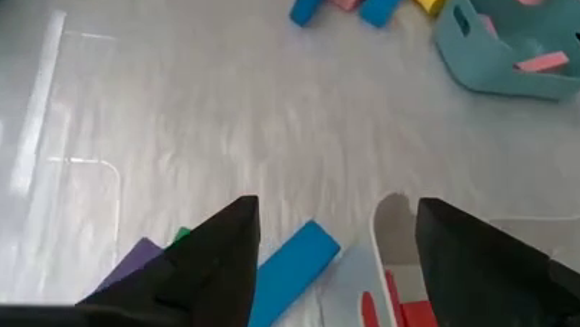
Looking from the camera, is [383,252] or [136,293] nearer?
[136,293]

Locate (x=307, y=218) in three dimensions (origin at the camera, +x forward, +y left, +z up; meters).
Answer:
(0.288, -0.010, -0.033)

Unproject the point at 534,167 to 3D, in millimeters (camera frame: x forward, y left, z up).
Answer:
(378, -198, -3)

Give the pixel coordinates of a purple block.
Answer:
[133,267]

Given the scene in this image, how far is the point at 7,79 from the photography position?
27.8 cm

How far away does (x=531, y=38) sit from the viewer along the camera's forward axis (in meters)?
0.48

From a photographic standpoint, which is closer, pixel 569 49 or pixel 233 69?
pixel 233 69

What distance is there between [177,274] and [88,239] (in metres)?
0.19

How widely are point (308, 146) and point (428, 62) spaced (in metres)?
0.17

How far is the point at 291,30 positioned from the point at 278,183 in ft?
0.50

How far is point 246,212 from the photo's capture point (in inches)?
3.75

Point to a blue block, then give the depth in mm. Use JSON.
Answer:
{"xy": [290, 281], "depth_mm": 245}

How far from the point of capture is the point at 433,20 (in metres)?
0.46

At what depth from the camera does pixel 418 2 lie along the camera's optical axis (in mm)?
462

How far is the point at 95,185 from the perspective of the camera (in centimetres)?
25.8

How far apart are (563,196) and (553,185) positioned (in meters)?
0.01

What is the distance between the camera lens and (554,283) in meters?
0.07

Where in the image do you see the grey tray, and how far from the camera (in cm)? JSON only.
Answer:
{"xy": [387, 231], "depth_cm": 25.4}

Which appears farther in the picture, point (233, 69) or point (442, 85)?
point (442, 85)

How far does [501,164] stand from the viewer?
14.46 inches
